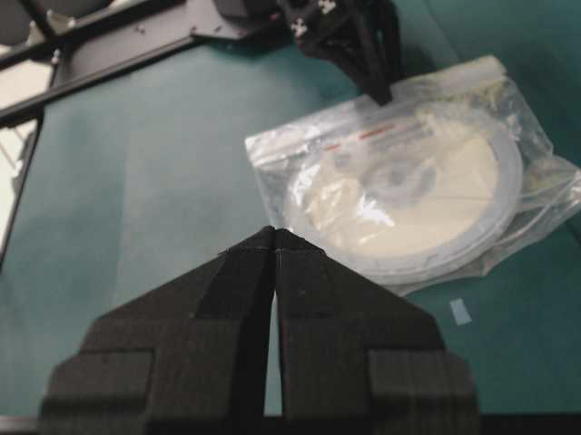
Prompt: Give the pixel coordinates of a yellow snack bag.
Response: I'd need a view that shows the yellow snack bag, and this one doesn't.

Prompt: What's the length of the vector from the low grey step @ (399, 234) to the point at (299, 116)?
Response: This photo doesn't show any low grey step.

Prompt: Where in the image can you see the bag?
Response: (273, 149)

